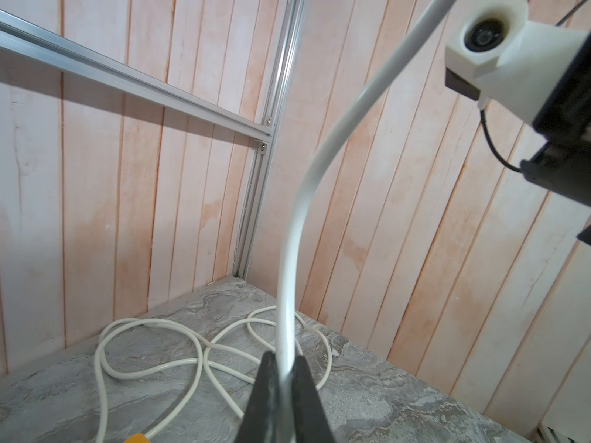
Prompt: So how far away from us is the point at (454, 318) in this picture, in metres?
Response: 0.536 metres

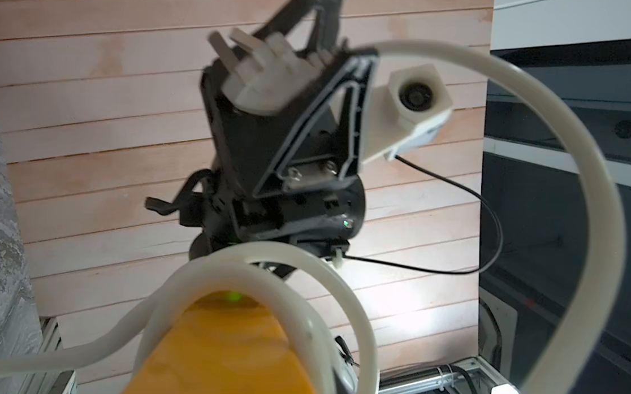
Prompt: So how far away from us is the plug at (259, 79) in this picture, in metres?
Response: 0.159 metres

